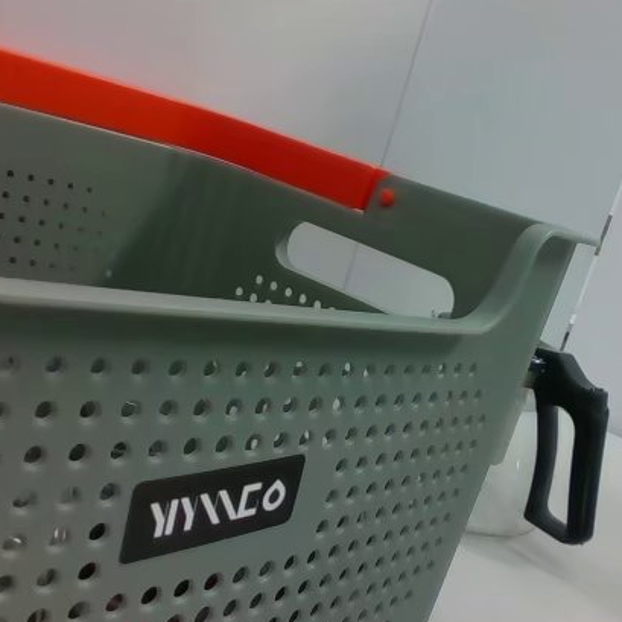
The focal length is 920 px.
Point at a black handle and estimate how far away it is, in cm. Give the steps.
Position in the image: (560, 385)
Opposite edges: (562, 542), (572, 356)
Apparent span = sqrt((572 - 562)^2 + (542 - 356)^2) = 186 px
Real span: about 10.8 cm
Distance from the camera = focal length * real span / apparent span = 920 * 10.8 / 186 = 53.4 cm
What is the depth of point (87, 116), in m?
0.45
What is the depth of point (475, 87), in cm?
68.7
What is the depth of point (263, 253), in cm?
48.4
